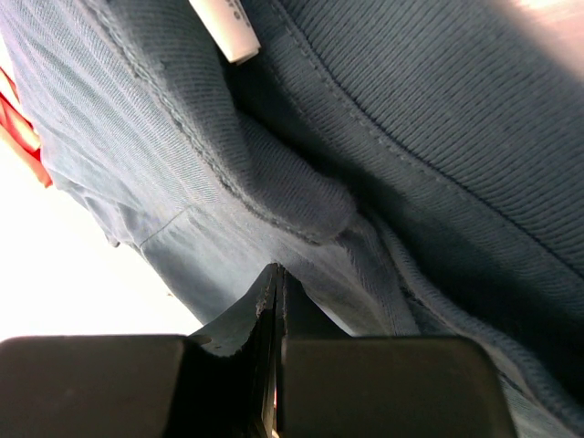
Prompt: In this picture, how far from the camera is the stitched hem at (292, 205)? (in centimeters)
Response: 10.4

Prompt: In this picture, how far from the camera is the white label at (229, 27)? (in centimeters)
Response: 8.2

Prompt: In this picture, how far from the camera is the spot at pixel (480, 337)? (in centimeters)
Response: 9.9

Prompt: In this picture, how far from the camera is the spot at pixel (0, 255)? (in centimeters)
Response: 68.7

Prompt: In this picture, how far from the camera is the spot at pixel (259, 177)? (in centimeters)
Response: 10.3

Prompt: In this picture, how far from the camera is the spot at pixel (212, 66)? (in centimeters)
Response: 9.2

